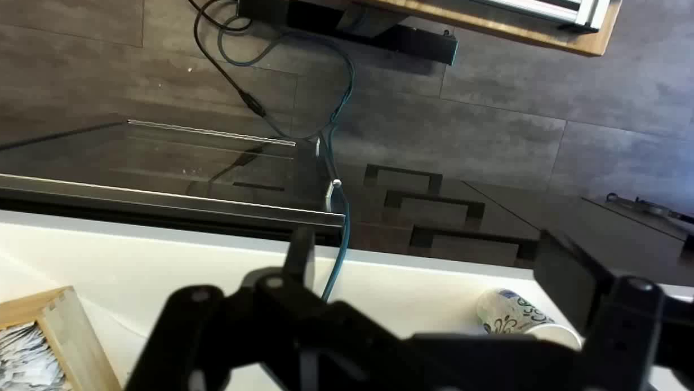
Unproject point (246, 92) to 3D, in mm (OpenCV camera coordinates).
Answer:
(-308, -315, 1266)

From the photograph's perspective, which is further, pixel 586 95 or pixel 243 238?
pixel 586 95

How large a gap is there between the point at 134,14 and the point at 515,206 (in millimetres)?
1185

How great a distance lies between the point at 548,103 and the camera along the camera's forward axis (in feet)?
4.474

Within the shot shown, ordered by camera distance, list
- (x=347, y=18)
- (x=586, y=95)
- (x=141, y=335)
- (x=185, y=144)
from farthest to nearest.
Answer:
(x=586, y=95)
(x=347, y=18)
(x=185, y=144)
(x=141, y=335)

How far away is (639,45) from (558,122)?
337 mm

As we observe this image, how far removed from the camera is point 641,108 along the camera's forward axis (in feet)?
4.584

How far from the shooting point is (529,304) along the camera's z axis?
0.501 meters

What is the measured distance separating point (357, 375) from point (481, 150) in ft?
4.572

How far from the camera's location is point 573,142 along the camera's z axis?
1.406m

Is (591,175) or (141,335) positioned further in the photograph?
(591,175)

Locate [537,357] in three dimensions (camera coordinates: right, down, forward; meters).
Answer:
(0.041, 0.035, 0.089)

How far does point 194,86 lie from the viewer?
1.250m

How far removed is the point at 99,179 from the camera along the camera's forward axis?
1.803 ft

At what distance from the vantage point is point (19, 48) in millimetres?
1187

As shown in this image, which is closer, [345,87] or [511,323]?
[511,323]

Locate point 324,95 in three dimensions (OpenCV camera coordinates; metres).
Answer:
(-0.069, -0.310, 1.286)

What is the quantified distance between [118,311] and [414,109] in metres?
1.047

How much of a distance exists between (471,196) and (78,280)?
2.890 ft

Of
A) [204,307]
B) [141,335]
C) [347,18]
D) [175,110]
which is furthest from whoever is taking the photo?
[175,110]

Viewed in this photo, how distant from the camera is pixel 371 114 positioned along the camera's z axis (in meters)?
1.318

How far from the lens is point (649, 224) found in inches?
44.82

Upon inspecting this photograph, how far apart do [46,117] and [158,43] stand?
1.337ft
